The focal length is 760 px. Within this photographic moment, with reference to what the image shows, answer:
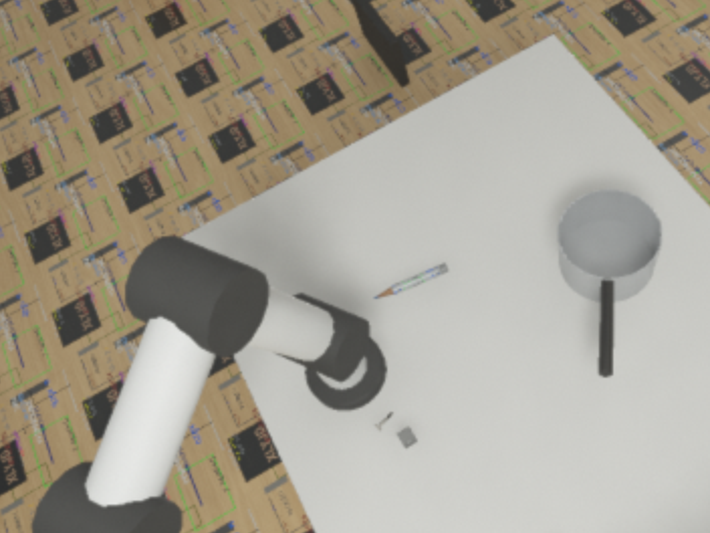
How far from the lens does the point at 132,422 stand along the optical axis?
823mm

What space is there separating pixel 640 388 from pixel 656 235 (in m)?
0.26

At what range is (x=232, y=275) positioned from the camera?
0.81m

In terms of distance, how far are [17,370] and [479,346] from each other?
6.202 ft

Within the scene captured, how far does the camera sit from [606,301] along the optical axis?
45.10 inches

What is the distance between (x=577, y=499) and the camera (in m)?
1.12

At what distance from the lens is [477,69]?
2752 millimetres

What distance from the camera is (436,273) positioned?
4.398 ft

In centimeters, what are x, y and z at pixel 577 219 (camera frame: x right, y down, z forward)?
(39.1, -8.3, 129.9)

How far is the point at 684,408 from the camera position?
3.737 ft

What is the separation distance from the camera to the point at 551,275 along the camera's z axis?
1.30 m

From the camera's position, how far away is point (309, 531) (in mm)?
2134

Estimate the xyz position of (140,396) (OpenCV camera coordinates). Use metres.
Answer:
(-0.222, 0.137, 0.824)

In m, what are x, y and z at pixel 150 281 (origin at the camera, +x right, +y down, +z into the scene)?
(-0.212, 0.017, 0.829)
